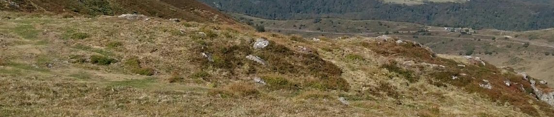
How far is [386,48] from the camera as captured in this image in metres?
52.2

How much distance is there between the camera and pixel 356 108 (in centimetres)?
3007

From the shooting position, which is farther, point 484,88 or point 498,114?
point 484,88

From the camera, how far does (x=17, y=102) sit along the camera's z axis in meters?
23.9

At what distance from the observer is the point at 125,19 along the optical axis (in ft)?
157

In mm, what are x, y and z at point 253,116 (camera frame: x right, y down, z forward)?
(-1065, 2750, 24911)

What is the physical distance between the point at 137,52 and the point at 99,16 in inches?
600

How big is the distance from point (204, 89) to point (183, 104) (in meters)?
4.61

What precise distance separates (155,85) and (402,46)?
99.8 feet

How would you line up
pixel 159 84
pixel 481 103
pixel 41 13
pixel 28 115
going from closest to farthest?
pixel 28 115
pixel 159 84
pixel 481 103
pixel 41 13

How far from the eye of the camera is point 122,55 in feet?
119

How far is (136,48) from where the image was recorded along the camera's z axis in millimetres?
38064

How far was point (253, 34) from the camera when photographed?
152 ft

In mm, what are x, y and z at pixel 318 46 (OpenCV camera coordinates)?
(3979, -1185, 49233)

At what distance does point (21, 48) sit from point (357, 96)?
22411 millimetres

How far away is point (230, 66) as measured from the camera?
120 feet

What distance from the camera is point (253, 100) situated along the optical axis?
28808 mm

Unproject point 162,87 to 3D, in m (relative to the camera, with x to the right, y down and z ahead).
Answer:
(-6.47, 1.64, 30.07)

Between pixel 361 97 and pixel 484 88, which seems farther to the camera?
pixel 484 88

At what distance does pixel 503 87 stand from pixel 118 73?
32.5m

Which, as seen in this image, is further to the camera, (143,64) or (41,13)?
(41,13)

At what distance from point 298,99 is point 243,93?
134 inches

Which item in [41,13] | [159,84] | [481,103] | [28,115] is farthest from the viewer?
[41,13]
